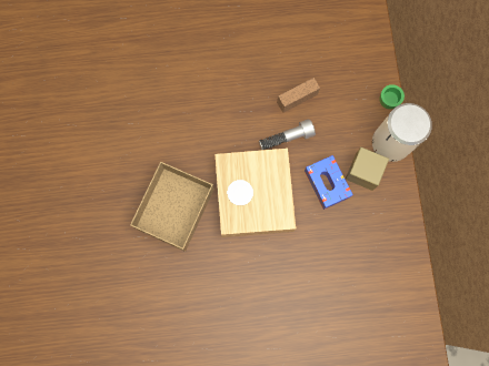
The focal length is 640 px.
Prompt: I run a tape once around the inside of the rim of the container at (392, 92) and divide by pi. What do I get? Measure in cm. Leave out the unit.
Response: 2.9

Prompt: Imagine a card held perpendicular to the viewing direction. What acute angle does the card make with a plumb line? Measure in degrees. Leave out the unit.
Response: 79

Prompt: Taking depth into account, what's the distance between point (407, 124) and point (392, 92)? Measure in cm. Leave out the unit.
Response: 14.7

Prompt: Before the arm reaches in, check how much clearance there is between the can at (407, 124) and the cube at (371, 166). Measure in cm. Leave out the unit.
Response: 0.8

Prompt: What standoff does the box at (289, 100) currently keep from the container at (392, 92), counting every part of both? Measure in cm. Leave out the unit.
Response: 10.3

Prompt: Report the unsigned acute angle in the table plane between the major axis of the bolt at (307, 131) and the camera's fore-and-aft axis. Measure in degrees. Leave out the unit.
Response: 65

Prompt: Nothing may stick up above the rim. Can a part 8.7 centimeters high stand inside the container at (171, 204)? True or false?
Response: false

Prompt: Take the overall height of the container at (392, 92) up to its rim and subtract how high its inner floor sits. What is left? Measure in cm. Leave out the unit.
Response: 1.8

